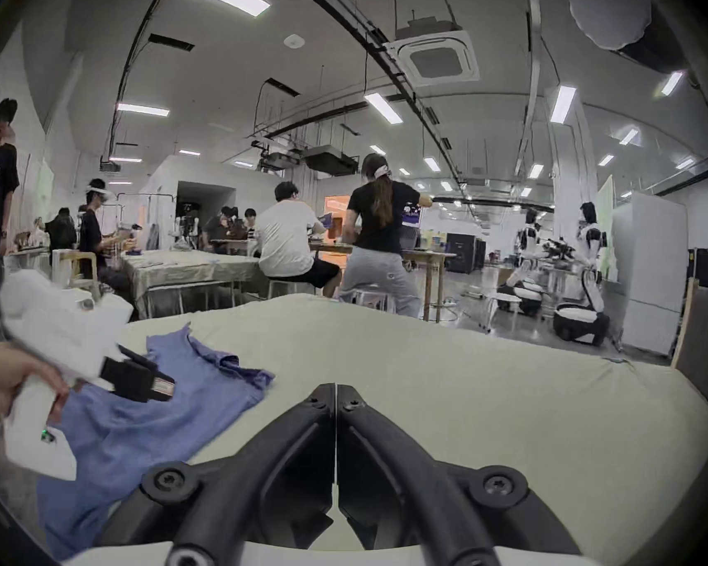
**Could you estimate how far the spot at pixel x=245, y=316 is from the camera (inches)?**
32.3

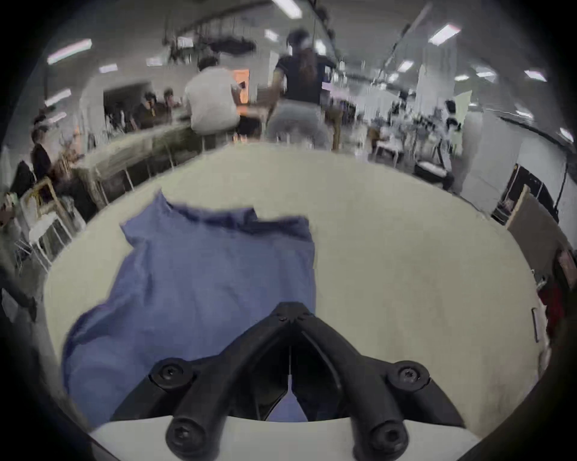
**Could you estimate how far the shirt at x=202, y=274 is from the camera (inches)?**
8.4

